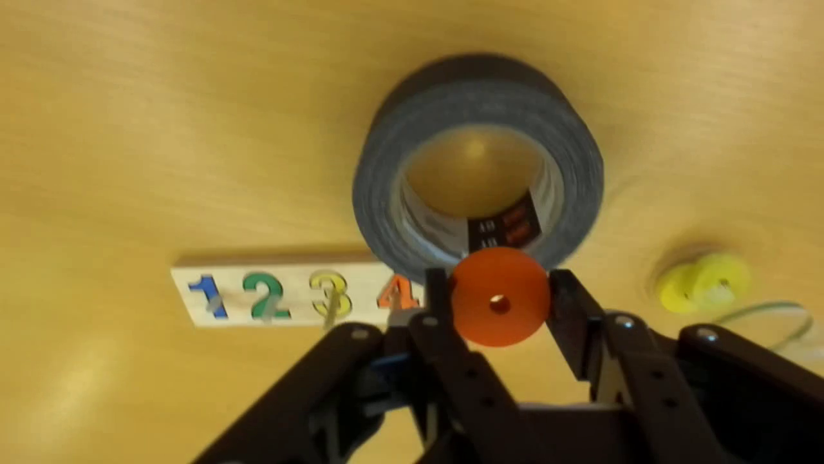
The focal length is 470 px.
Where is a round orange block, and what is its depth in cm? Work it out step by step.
Pixel: (499, 278)
Edge pixels: (499, 247), (502, 346)
Apparent span = sqrt((502 - 499)^2 + (346 - 247)^2) = 99 px
Actual span: about 3.5 cm
Depth = focal length * actual span / apparent span = 470 * 3.5 / 99 = 16.6 cm
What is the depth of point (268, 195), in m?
0.29
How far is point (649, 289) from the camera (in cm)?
31.5
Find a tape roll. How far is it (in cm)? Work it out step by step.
Pixel: (476, 91)
Edge pixels: (354, 178), (598, 152)
Apparent span = sqrt((598 - 354)^2 + (178 - 152)^2) = 245 px
Actual span: about 11.1 cm
Depth = focal length * actual span / apparent span = 470 * 11.1 / 245 = 21.3 cm
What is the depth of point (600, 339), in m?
0.12
